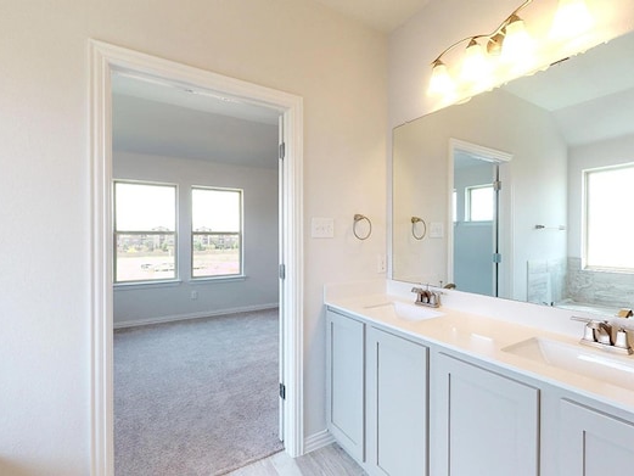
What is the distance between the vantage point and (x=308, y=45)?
1.92 meters

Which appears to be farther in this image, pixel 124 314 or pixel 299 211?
pixel 124 314

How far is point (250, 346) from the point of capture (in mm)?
3864

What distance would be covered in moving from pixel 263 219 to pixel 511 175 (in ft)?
15.1

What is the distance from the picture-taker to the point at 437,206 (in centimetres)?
197

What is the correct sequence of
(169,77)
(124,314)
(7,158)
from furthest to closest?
1. (124,314)
2. (169,77)
3. (7,158)

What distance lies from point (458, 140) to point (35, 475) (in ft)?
8.27

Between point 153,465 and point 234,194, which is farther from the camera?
point 234,194

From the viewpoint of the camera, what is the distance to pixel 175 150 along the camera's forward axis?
15.5ft

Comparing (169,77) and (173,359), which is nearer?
(169,77)

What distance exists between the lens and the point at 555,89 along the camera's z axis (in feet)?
4.42

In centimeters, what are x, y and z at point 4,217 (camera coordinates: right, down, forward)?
(-118, -8, 131)

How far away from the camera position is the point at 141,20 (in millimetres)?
1503

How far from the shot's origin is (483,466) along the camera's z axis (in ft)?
3.53

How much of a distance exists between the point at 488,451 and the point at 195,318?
4.85 metres

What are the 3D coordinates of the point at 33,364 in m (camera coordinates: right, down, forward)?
(-1.11, 0.50, 1.35)

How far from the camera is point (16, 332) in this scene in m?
1.33

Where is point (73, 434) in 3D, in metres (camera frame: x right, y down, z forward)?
(-1.01, 0.82, 1.41)

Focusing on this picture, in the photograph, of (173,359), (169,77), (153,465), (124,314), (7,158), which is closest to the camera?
(7,158)

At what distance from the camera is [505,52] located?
1442mm

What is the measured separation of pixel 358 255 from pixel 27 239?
5.36 feet

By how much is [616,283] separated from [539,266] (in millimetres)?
296

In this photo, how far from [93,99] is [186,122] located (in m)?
2.83
